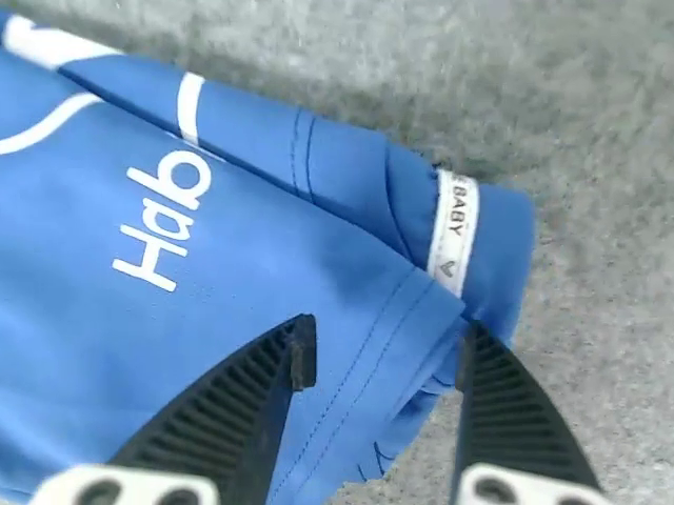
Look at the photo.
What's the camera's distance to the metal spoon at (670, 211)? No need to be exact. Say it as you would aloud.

Not in frame

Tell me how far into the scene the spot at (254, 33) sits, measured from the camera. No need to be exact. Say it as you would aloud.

One hundred thirty-one millimetres

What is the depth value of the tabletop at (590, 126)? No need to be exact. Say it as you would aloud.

One hundred thirty-eight millimetres

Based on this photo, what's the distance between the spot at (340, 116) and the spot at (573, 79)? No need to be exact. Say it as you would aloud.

Sixty-six millimetres

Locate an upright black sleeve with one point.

Not in this picture

